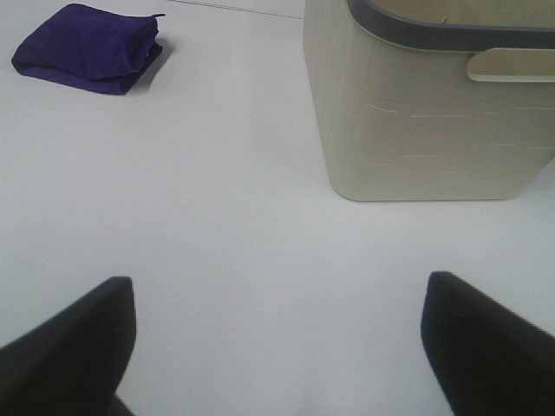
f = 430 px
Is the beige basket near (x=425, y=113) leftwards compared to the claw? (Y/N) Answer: N
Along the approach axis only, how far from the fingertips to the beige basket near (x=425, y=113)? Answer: About 23.2 cm, forward only.
